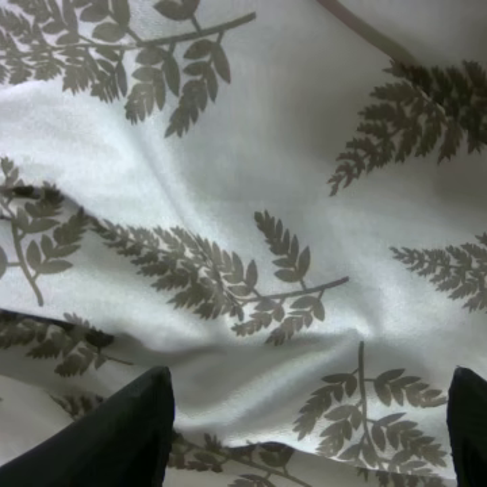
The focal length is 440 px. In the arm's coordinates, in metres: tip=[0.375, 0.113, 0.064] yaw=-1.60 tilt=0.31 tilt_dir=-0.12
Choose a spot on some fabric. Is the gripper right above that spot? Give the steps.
Fabric: at (227, 207)
Where the gripper would land: (304, 309)
Gap right in the image ~ -0.028 m
Gap up in the image ~ 0.039 m
Image right, in the arm's axes = (cos(yaw), sin(yaw)) = (cos(-1.60), sin(-1.60)) = (-0.029, -1.000)
Image up, in the arm's axes = (-sin(yaw), cos(yaw)) = (1.000, -0.029)
Move = gap right * image right + gap up * image up = -0.028 * (-0.029, -1.000) + 0.039 * (1.000, -0.029) = (0.040, 0.027) m
New position = tip + move = (0.375, 0.113) + (0.040, 0.027) = (0.415, 0.140) m
Distance to move = sqrt(0.040**2 + 0.027**2) = 0.048 m
Lined up (within 0.02 m)? 0.048 >= 0.02, so no
